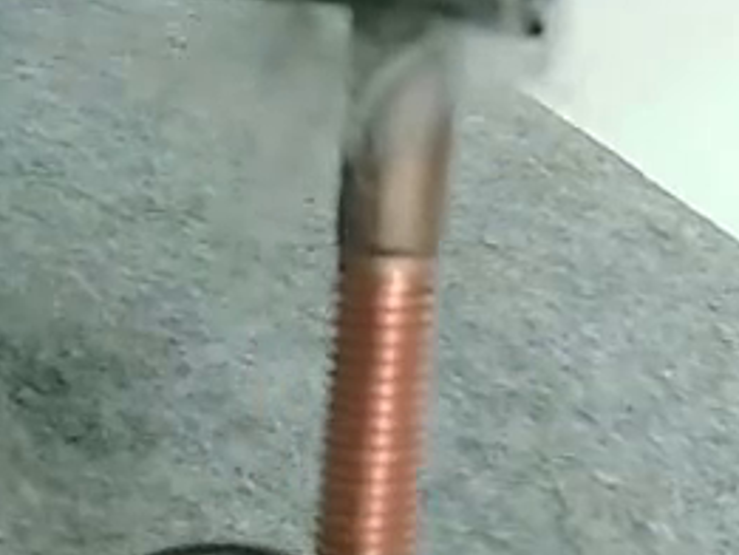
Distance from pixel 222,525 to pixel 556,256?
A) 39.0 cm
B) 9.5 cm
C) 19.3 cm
C) 19.3 cm
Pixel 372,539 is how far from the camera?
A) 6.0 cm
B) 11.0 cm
B) 11.0 cm
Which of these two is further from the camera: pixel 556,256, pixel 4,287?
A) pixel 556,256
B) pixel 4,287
A) pixel 556,256
